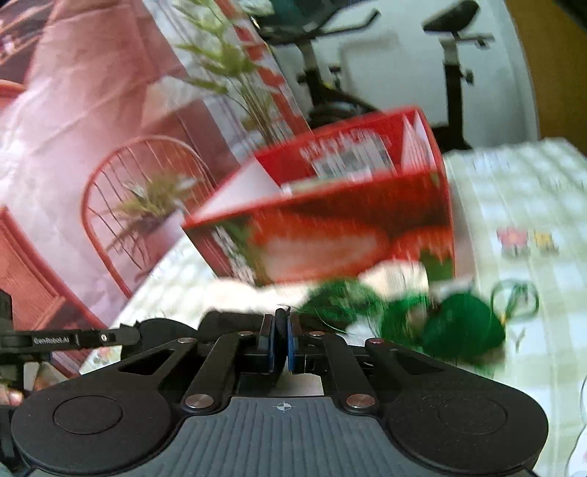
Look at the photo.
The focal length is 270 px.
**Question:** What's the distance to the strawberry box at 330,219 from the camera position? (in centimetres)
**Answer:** approx. 24.4 centimetres

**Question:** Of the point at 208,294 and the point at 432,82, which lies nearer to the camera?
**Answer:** the point at 208,294

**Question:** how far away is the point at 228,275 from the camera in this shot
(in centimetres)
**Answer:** approx. 37.1 centimetres

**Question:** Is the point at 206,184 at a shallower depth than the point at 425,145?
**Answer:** no

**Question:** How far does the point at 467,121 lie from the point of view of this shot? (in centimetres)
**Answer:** approx. 91.0 centimetres

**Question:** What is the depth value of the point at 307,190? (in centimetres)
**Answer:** approx. 23.6 centimetres

